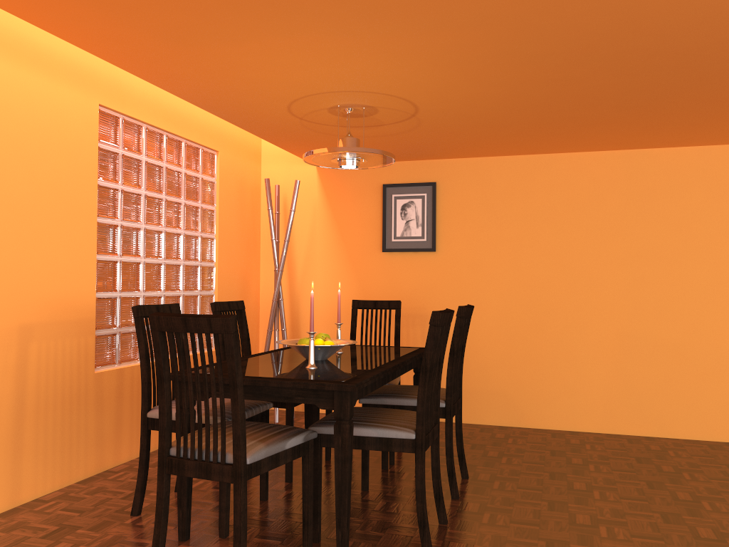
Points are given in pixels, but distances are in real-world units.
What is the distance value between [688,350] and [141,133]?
130 inches

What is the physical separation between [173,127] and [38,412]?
1.67 metres

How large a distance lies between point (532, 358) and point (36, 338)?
9.07ft

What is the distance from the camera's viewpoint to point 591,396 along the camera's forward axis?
384cm

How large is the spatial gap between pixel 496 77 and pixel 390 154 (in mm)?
591

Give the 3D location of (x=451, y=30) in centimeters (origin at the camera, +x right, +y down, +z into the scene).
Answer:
(28, -79, 205)

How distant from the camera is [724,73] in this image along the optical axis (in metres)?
2.44

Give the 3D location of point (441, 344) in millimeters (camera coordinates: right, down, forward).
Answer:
(281, 258, 2297)

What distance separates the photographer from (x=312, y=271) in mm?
4395

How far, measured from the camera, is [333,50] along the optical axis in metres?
2.23

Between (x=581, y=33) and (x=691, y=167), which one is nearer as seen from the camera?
(x=581, y=33)

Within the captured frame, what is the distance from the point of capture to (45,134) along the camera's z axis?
262 centimetres

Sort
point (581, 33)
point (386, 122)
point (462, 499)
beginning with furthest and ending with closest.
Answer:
point (386, 122) > point (462, 499) > point (581, 33)

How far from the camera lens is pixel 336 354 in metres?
2.81

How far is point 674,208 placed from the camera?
3729mm

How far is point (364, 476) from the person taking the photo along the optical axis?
272 cm

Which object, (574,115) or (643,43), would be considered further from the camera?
(574,115)

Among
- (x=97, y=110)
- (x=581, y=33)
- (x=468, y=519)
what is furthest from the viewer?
(x=97, y=110)

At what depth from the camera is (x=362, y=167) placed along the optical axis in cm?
315

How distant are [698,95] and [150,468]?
3008 millimetres

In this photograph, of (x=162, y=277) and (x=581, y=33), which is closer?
(x=581, y=33)

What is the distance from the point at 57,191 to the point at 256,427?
56.2 inches

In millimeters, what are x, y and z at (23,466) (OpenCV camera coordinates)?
(-1361, 772, 2523)
